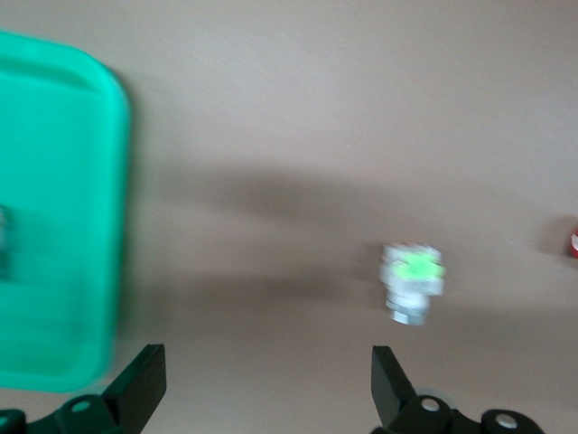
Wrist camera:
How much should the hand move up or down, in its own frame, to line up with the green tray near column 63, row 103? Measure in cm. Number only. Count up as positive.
14.0
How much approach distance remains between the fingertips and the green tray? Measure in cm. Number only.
10.4
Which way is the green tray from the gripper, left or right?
left
